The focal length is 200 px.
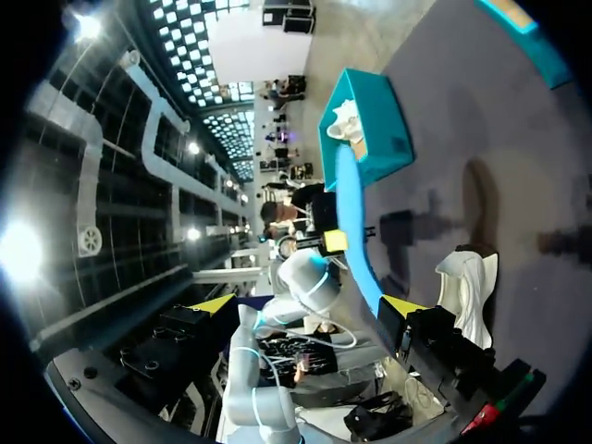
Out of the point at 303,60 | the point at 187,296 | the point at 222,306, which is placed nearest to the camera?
the point at 222,306

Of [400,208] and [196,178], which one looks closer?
[400,208]

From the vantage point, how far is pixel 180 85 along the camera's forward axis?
4072 millimetres

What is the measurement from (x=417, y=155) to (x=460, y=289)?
1.078 feet

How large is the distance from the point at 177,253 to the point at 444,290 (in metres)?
7.076

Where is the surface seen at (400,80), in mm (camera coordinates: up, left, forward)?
(409, -254, 385)

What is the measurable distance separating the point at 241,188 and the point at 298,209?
21.390 feet

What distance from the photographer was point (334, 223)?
1.114 ft

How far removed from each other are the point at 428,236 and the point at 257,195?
7.222m

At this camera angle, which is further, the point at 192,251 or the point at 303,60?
the point at 192,251

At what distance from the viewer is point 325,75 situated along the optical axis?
297.4 cm

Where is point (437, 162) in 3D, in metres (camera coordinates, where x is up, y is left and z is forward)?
(0.145, -0.286, 0.349)

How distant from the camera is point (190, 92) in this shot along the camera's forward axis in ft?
14.808

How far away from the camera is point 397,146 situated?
416 mm

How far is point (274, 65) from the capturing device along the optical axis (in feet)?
13.016

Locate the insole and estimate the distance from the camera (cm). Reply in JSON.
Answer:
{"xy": [356, 240], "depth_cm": 20.3}

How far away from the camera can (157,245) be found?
459.0 centimetres

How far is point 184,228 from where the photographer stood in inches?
234.03
